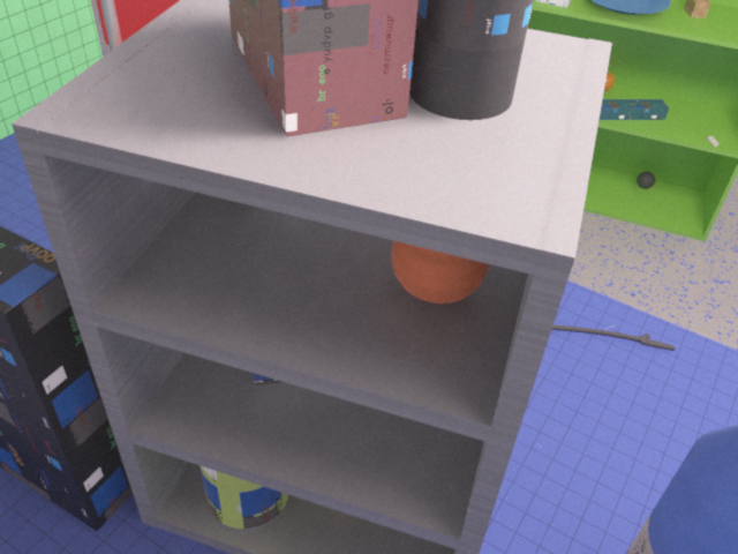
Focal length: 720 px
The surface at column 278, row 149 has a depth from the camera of 36.3 centimeters.
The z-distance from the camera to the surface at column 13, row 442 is 60.7 centimeters.
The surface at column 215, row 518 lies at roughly 63.5 centimeters from the camera.
